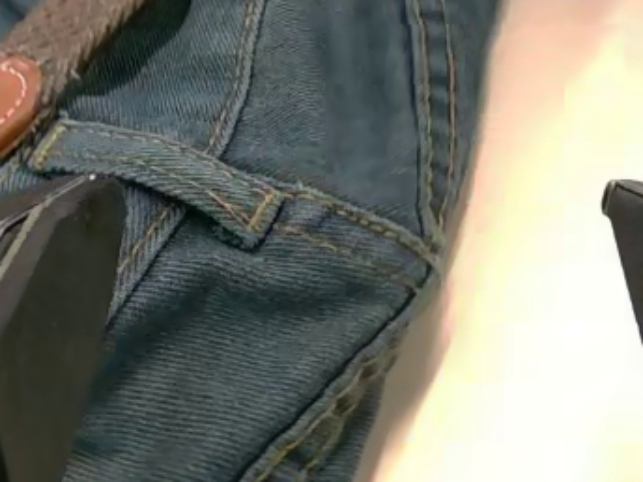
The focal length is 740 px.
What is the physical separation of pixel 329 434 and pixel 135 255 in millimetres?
50

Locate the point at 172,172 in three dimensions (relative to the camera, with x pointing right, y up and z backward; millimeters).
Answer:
(-30, 14, -146)

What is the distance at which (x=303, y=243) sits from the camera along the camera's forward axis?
0.148 m

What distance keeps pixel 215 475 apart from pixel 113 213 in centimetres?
6.0

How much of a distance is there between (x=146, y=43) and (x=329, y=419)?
3.86 inches

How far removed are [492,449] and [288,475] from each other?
41 millimetres

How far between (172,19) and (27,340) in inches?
5.06

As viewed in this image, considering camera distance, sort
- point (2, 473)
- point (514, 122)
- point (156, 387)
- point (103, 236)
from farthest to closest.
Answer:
point (514, 122) → point (156, 387) → point (103, 236) → point (2, 473)

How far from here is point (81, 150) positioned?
14.9 centimetres

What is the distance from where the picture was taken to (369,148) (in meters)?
0.170

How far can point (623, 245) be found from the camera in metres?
0.100

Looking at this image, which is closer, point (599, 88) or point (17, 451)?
point (17, 451)

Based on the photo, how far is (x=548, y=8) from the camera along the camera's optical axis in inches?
7.96

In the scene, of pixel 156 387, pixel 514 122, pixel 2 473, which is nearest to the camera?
pixel 2 473

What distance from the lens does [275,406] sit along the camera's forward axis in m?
0.140

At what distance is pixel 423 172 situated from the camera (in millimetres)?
163

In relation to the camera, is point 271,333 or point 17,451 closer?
point 17,451

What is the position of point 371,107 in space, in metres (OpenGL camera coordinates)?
(0.012, 0.032, -0.176)

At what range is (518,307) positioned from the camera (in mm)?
163

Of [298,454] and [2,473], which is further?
[298,454]

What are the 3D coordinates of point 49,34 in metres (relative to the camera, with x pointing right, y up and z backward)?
(-0.064, 0.048, -0.169)

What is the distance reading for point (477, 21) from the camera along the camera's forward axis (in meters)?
0.192
